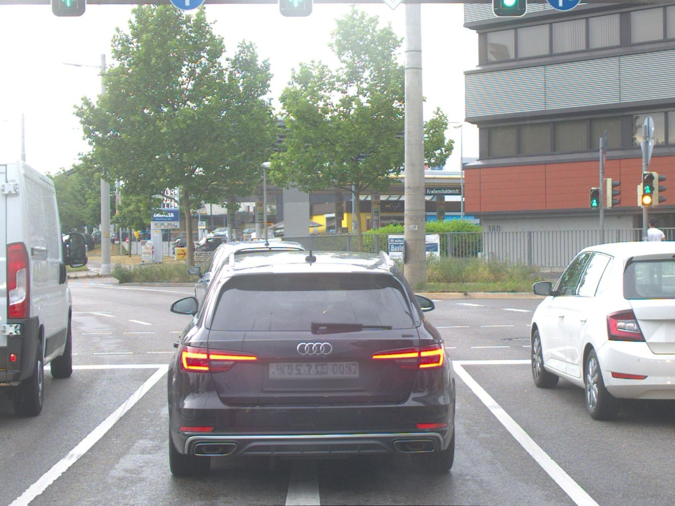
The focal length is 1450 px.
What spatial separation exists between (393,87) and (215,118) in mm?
8559

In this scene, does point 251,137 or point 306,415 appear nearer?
point 306,415

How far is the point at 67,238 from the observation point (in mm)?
14474

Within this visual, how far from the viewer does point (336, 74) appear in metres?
46.6

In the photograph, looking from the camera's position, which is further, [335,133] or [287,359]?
[335,133]

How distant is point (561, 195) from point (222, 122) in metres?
14.8

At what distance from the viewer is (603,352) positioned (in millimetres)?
11279

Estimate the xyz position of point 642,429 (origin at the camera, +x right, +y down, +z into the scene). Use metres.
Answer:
(2.36, 1.35, 11.14)

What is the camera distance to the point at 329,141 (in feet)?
149

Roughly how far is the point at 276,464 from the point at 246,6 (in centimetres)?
1495

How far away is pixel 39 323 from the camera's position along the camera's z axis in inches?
455

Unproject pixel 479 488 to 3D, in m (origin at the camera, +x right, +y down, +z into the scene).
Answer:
(0.81, 1.35, 8.31)

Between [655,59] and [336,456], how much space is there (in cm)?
4905

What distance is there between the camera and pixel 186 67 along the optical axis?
52.8 metres

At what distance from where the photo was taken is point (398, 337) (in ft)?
26.6

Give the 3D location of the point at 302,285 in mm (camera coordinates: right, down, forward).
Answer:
(-204, 187, 8467)

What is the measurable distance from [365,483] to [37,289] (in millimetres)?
3910

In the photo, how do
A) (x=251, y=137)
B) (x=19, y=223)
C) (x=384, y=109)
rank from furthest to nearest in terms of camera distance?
1. (x=251, y=137)
2. (x=384, y=109)
3. (x=19, y=223)

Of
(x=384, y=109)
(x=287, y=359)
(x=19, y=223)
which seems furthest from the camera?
(x=384, y=109)

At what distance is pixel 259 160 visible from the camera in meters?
55.8

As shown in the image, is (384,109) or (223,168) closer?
(384,109)

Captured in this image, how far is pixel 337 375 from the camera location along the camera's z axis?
26.6 feet

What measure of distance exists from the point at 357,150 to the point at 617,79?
609 inches
